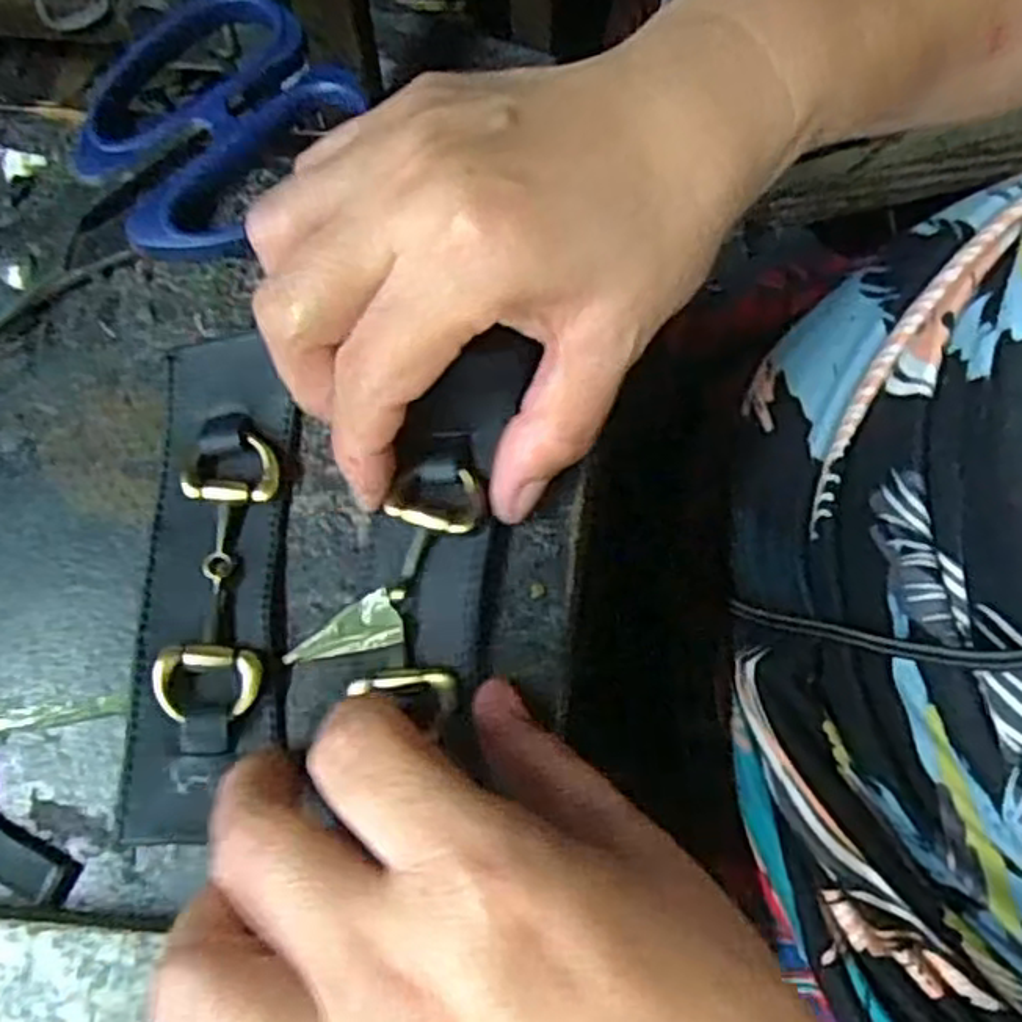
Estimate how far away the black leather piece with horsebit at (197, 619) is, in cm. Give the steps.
Edges: (253, 331), (197, 845)
True span ≈ 13.5 cm
Span in the image = √((253 − 197)² + (845 − 331)²) = 517 px
Focal length ≈ 950 px
Distance from the camera = focal length × true span ÷ span in the image = 950 × 13.5 ÷ 517 = 24.8 cm
